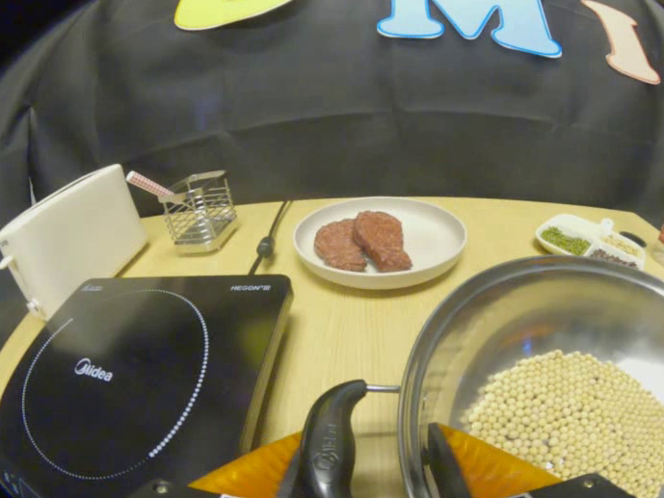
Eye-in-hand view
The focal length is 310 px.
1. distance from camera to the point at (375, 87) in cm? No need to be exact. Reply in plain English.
That's 50 cm.
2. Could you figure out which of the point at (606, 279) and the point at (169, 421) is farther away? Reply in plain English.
That would be the point at (606, 279).
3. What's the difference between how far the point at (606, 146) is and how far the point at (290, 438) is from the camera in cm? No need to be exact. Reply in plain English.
By about 33 cm.
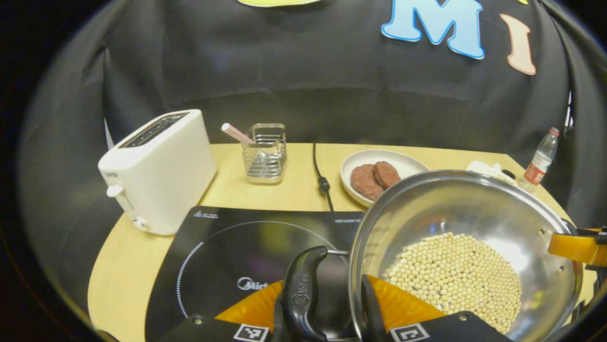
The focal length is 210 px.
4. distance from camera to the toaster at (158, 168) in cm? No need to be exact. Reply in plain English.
That's 27 cm.
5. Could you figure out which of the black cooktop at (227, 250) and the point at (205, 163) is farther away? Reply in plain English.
That would be the point at (205, 163).
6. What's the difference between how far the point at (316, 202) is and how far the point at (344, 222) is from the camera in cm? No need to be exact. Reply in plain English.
By about 11 cm.
